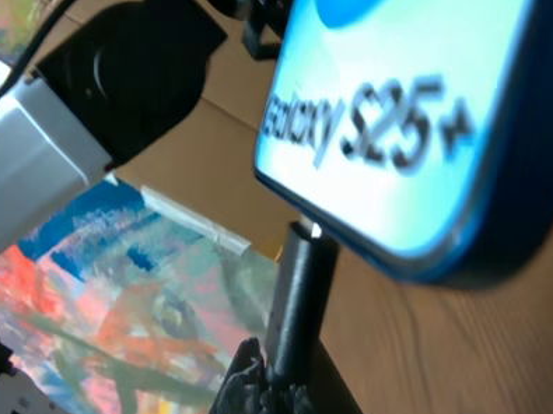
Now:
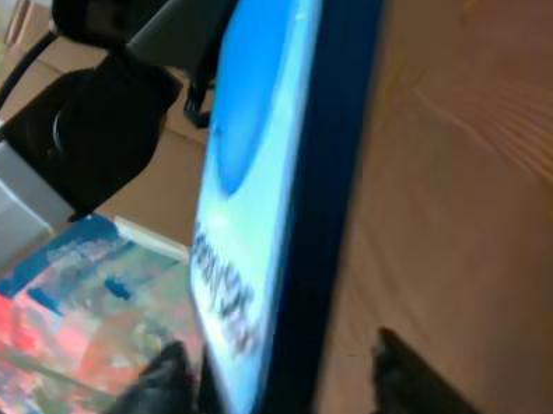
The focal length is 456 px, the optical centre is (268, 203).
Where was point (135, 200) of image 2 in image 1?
[161, 173]
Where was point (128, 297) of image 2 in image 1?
[149, 268]
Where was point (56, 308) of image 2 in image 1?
[78, 274]
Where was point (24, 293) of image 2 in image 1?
[48, 256]
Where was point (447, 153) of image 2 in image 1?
hidden
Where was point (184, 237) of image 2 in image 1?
[210, 211]
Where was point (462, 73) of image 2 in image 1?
hidden
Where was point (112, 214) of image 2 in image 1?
[139, 183]
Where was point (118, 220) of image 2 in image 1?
[144, 189]
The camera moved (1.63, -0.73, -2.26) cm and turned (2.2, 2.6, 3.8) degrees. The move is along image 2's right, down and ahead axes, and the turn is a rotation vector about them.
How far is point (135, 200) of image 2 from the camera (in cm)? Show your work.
In image 1: (161, 173)
Lens distortion: small
Corrected for the turn = (161, 173) rotated by (-2.2, -2.6, -3.8) degrees = (138, 198)
Parallax in x = 138 - 135 = 3 px, too small to triangulate
Estimated depth ≈ 83.9 cm
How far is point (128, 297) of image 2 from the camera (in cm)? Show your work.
In image 1: (149, 268)
Lens distortion: small
Corrected for the turn = (149, 268) rotated by (-2.2, -2.6, -3.8) degrees = (131, 296)
Parallax in x = 131 - 128 = 3 px, too small to triangulate
Estimated depth ≈ 93.8 cm
